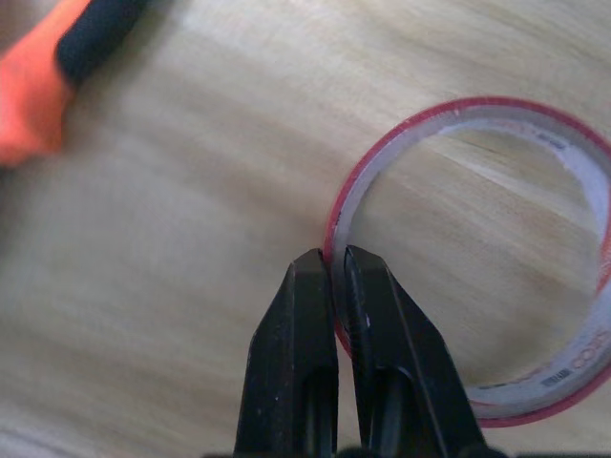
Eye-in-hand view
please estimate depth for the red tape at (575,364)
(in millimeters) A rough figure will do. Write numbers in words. Ninety-seven millimetres.
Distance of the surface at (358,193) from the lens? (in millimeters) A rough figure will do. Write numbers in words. One hundred three millimetres.
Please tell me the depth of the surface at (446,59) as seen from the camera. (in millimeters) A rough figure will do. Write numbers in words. One hundred three millimetres.
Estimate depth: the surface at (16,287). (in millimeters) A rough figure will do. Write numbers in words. One hundred four millimetres.
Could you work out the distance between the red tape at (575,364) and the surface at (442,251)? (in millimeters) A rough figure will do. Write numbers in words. Forty-four millimetres.
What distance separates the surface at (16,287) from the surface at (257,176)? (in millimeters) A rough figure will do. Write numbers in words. Seventy-four millimetres.
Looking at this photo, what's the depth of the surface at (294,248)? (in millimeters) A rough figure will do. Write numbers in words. One hundred seven millimetres.
